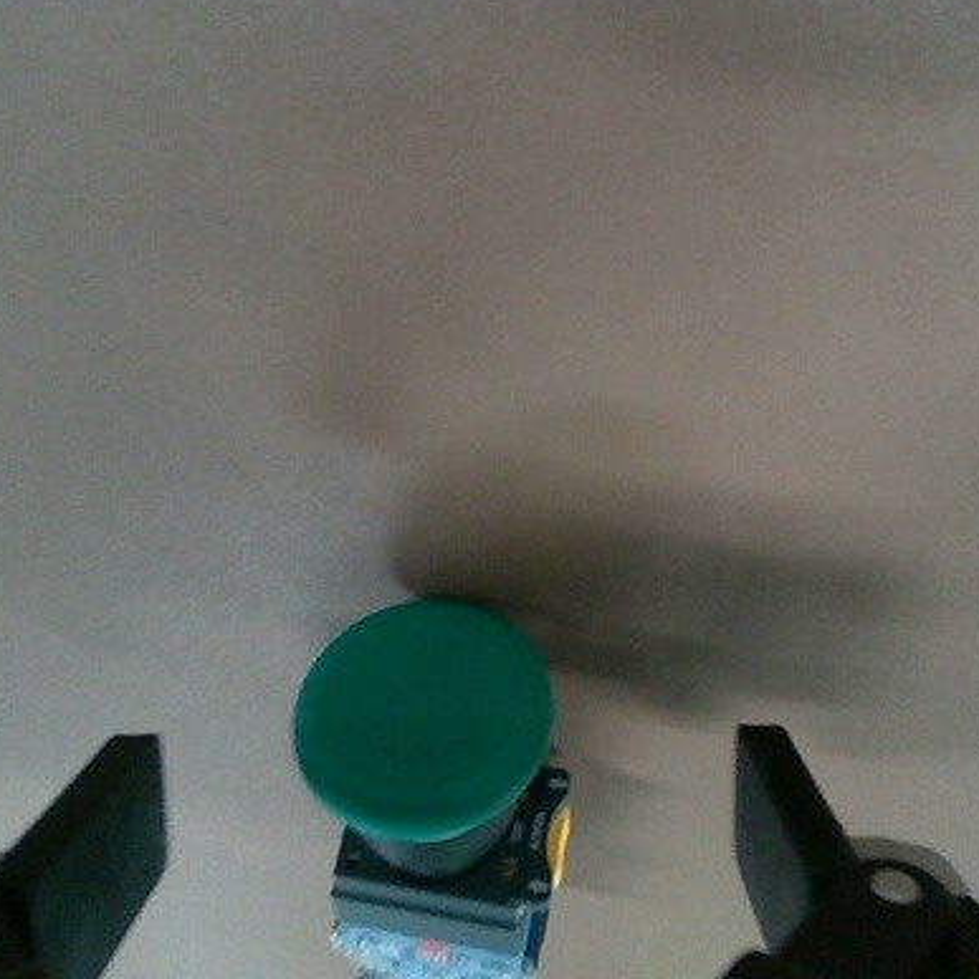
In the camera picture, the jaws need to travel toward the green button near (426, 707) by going up.
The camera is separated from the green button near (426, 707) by 14cm.
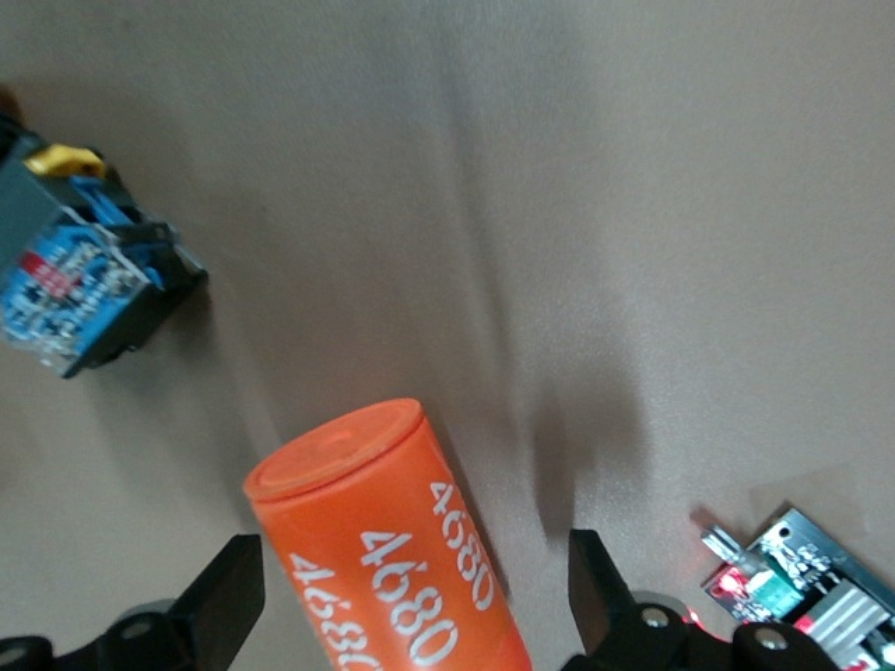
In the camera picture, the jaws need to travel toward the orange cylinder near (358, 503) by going up.
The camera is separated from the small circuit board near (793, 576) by 15cm.
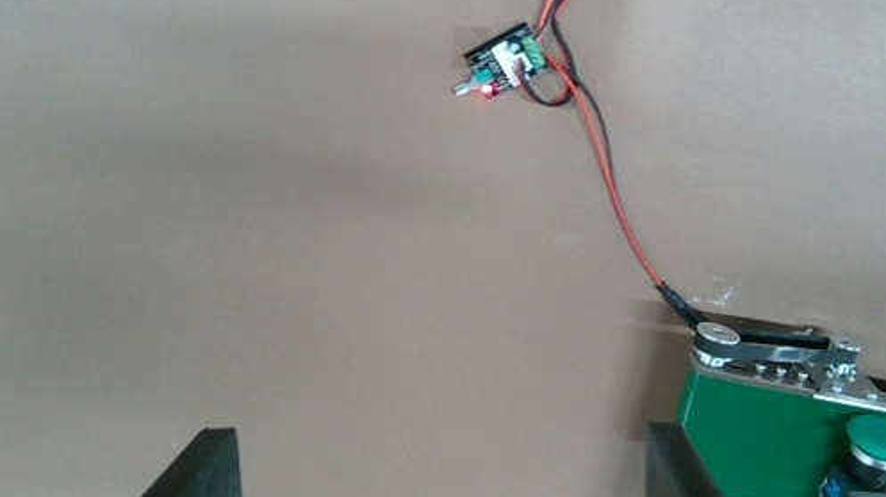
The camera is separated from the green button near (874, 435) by 45cm.
